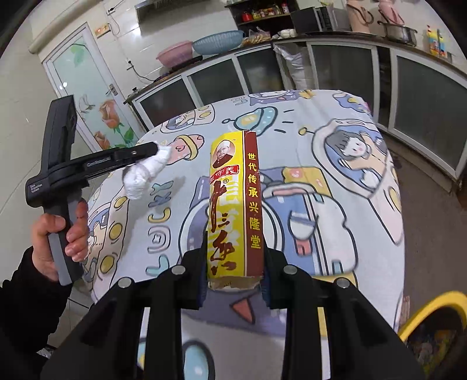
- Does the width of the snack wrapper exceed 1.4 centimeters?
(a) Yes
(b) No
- (a)
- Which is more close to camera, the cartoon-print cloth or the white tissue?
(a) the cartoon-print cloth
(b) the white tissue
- (b)
